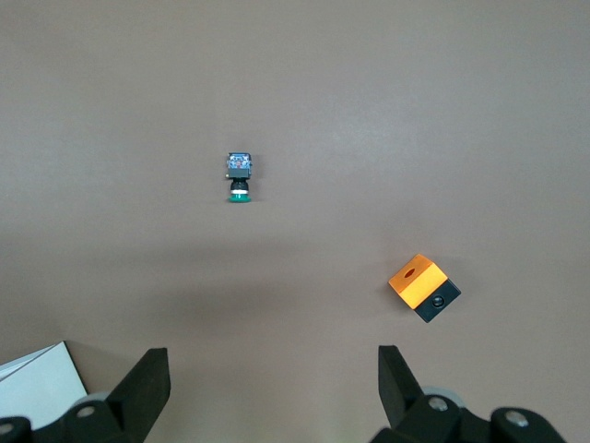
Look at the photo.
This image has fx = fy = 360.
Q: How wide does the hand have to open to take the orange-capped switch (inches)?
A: 3.4 inches
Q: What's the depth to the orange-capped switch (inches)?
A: Depth: 21.2 inches.
